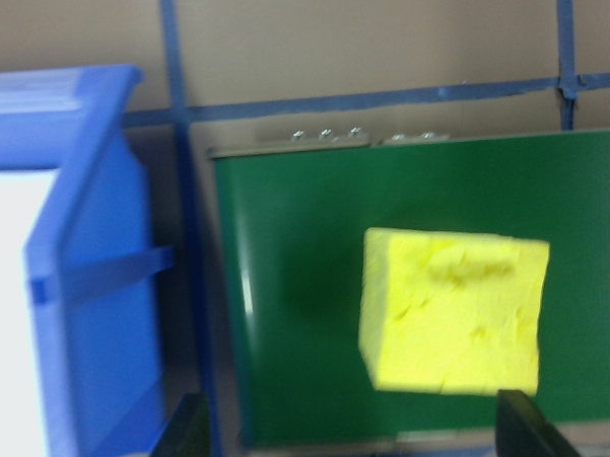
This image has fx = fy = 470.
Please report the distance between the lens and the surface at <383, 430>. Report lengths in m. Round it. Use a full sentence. The surface at <383, 430> has a depth from the camera of 0.24 metres.
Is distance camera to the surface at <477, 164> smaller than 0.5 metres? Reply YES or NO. YES
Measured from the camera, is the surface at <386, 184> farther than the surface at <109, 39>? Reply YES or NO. NO
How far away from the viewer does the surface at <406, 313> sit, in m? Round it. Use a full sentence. The camera sees the surface at <406, 313> at a depth of 0.20 metres.
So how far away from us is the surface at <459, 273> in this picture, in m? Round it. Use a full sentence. From the lens, the surface at <459, 273> is about 0.20 metres away.
